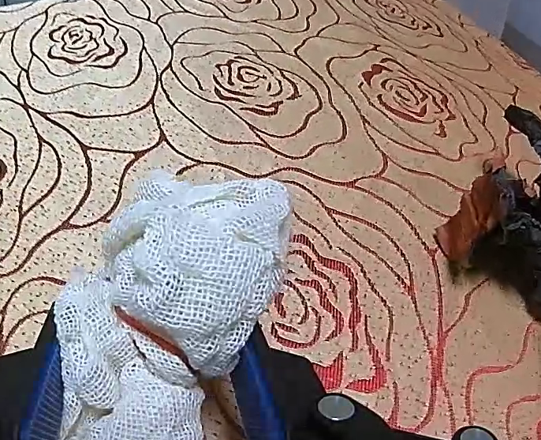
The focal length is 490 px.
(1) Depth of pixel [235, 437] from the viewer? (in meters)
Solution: 0.139
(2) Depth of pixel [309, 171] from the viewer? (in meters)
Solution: 0.226
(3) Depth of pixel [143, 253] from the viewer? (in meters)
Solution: 0.094
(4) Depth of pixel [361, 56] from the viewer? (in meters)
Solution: 0.313
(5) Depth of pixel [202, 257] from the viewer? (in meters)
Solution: 0.093
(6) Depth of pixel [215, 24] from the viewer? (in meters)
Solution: 0.323
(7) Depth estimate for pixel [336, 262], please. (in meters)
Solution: 0.191
